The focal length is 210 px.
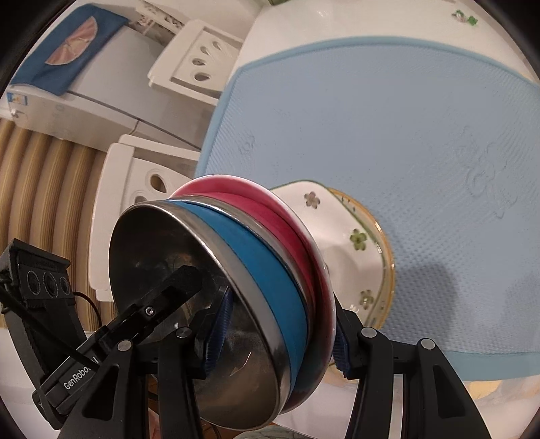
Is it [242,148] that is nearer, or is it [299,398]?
[299,398]

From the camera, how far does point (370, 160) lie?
0.21 meters

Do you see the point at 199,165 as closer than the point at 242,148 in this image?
No

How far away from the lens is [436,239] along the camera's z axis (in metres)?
0.16

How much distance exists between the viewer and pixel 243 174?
302mm

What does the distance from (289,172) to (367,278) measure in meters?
0.17

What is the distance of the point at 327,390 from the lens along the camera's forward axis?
20.1cm

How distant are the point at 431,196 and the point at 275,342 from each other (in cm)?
21.2

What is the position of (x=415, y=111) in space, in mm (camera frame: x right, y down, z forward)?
(180, -160, 177)

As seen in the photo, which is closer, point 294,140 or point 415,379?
point 415,379

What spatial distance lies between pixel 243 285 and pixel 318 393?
23.5cm

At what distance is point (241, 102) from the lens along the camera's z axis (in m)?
0.33

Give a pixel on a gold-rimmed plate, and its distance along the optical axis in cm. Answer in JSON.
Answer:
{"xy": [388, 267], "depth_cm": 15.4}

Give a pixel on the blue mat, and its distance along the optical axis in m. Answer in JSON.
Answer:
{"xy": [405, 134], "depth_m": 0.186}

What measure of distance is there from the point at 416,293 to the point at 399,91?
0.840ft

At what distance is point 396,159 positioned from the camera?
0.19m

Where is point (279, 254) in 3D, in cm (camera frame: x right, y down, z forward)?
(0.3, 0.6, 8.5)

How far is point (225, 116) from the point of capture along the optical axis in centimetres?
34.9

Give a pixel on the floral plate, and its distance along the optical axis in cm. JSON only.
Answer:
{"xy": [351, 243], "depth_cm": 17.0}

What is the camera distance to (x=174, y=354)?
6.0cm
